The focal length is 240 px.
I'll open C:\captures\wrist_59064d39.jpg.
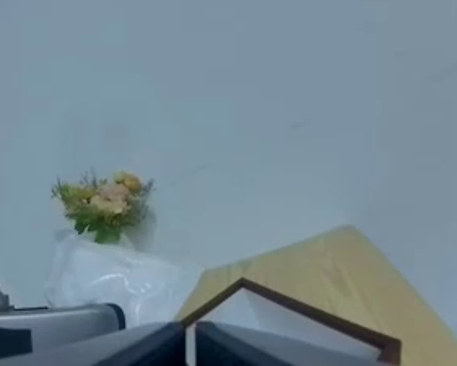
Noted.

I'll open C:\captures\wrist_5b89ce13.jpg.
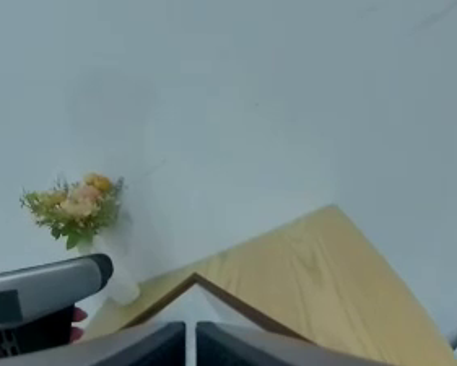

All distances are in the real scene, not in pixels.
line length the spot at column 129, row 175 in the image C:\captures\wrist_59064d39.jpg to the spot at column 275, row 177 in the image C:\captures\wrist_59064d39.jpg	12.5 inches.
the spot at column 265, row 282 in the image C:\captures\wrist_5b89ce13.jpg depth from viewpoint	14.1 inches.
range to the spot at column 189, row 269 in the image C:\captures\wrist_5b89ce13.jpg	20.3 inches.
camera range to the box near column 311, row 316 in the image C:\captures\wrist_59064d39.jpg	8.1 inches.
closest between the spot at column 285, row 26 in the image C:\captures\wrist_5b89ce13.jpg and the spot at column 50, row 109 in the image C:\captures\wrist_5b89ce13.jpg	The spot at column 285, row 26 in the image C:\captures\wrist_5b89ce13.jpg.
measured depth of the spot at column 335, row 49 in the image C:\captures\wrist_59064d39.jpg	18.1 inches.
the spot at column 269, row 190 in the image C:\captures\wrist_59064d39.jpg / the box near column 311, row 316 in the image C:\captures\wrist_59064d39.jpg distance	12.8 inches.
